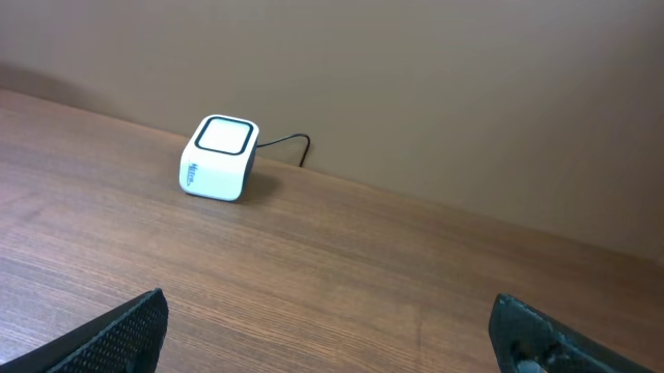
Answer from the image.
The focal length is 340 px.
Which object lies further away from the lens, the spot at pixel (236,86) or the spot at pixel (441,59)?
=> The spot at pixel (236,86).
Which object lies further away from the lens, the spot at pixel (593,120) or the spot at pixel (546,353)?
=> The spot at pixel (593,120).
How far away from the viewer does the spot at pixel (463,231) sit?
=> 54.0 centimetres.
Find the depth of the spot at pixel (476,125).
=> 54.8 centimetres.
